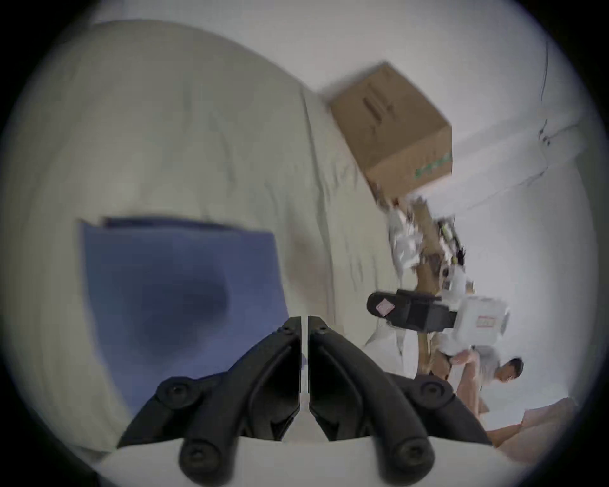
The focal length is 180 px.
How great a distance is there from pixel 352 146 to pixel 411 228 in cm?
54.7

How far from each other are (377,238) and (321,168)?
0.33 meters

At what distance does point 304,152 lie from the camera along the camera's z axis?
1.382 feet

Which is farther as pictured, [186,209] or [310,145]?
[310,145]

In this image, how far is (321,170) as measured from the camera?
1.485 feet

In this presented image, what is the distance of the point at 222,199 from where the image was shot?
0.21m

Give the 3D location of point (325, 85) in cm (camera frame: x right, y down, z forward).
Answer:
(12.3, -93.9, 79.1)

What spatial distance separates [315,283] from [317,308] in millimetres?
42

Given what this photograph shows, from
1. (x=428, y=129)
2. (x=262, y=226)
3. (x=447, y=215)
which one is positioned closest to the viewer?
(x=262, y=226)

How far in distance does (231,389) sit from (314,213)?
33.6 centimetres

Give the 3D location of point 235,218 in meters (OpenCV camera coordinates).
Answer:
(-0.090, -0.034, 0.222)

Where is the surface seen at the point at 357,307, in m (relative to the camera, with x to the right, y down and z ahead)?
(0.116, 0.139, 0.372)

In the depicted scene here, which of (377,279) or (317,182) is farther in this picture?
(377,279)

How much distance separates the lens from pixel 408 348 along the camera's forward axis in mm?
620

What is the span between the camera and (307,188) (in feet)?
1.22

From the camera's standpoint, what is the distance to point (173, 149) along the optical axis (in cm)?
17.4

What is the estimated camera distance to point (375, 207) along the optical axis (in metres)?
0.73

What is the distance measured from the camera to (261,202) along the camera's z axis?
26.3cm

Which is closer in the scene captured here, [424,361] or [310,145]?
[310,145]

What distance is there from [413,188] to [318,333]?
1.22m

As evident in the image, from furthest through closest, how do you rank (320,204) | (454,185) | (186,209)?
1. (454,185)
2. (320,204)
3. (186,209)

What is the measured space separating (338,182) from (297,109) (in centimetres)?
30.1

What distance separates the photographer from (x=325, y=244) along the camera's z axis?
0.35 m
